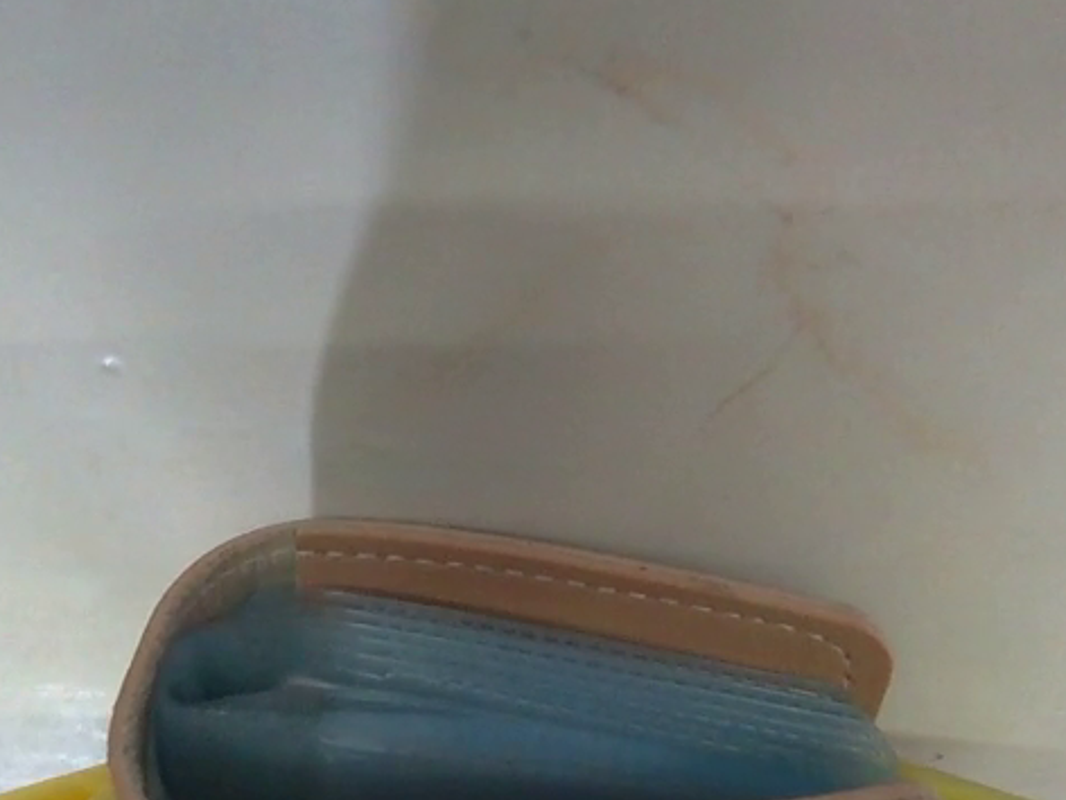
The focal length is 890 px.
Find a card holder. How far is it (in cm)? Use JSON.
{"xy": [446, 776], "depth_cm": 7.3}
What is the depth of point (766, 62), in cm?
6.6
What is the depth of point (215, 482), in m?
0.089
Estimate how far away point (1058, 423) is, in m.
0.079
